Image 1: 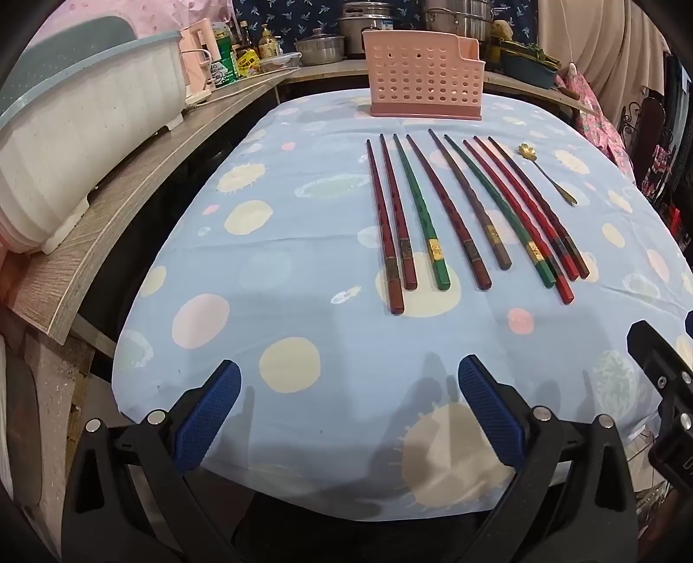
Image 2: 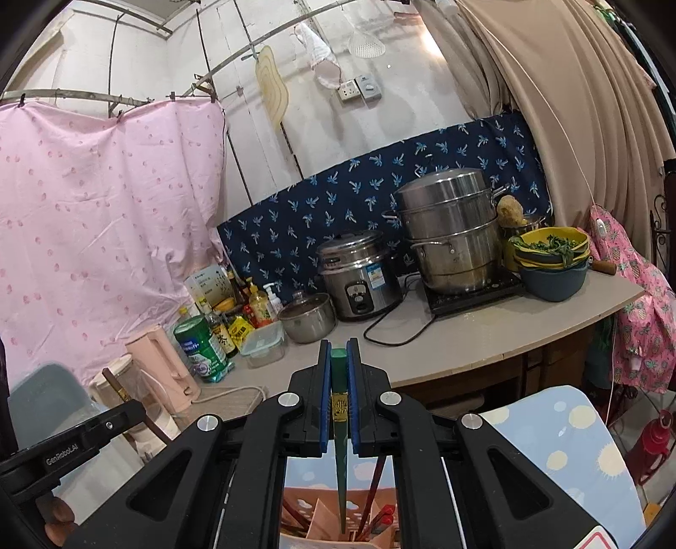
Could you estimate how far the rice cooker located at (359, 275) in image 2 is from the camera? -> 79.0cm
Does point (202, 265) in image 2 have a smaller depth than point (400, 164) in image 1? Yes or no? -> no
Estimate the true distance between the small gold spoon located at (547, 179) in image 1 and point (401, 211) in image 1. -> 20.0cm
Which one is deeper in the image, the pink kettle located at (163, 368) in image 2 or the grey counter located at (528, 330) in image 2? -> the pink kettle
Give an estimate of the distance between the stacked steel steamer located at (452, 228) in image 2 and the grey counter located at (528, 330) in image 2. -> 30.9cm
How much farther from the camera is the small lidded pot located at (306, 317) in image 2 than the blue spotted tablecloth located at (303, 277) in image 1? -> 62.7cm
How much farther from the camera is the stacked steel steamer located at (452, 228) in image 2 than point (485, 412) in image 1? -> 51.7cm
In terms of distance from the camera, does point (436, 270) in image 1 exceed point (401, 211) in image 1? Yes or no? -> no
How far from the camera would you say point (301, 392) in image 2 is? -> 8.5cm
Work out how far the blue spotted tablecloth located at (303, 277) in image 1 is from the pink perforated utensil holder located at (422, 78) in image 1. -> 35.1cm
